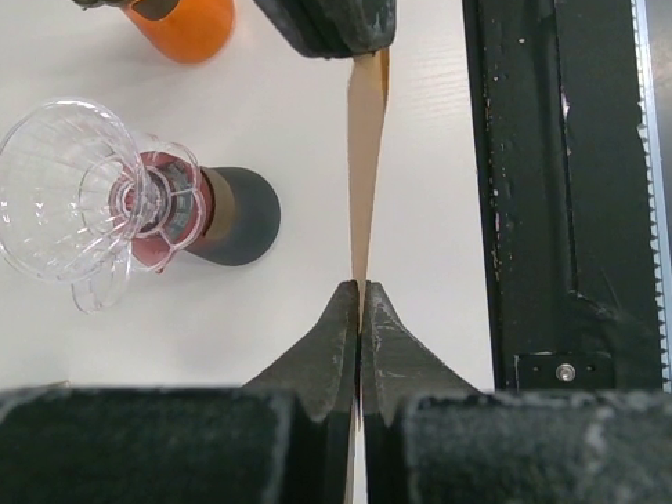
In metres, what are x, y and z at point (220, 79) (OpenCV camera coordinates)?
(-0.110, -0.166, 0.516)

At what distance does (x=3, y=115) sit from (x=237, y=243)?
0.338 m

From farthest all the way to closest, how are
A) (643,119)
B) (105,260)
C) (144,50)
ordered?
(144,50)
(643,119)
(105,260)

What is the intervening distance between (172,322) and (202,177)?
191 millimetres

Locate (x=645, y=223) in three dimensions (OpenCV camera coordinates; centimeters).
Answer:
(24.0, -2.2, 40.3)

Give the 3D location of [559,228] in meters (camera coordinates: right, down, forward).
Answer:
(0.179, -0.019, 0.422)

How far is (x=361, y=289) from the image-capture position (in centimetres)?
13.6

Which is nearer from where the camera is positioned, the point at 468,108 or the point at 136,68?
the point at 468,108

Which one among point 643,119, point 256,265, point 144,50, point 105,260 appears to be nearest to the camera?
point 105,260

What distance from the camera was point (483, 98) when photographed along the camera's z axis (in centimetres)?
44.5

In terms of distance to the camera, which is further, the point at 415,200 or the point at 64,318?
the point at 64,318

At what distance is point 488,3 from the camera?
1.452 feet

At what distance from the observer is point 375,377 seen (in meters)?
0.083

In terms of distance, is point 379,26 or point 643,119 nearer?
point 379,26

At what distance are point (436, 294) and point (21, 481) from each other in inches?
17.06

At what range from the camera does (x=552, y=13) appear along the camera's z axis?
0.426m

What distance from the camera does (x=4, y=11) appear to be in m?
0.596

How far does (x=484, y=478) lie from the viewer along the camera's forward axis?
31 millimetres

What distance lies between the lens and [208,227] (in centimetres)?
39.7

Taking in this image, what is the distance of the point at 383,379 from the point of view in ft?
0.272

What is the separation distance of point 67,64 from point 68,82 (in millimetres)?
20

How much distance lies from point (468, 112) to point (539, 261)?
0.455 feet

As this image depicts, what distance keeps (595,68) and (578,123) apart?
0.047 meters
